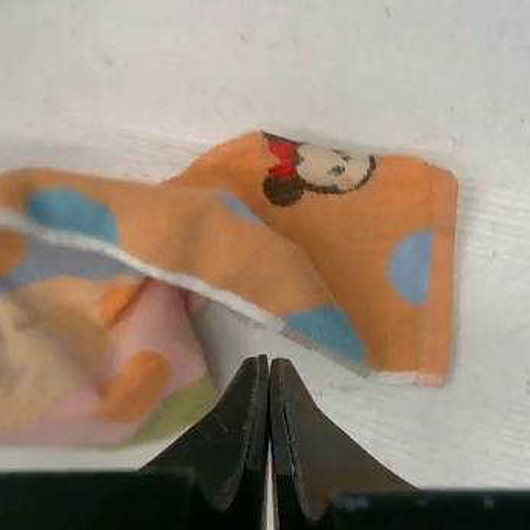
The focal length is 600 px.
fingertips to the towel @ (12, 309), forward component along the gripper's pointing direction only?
~9.9cm
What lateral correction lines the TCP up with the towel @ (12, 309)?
left 12.5cm
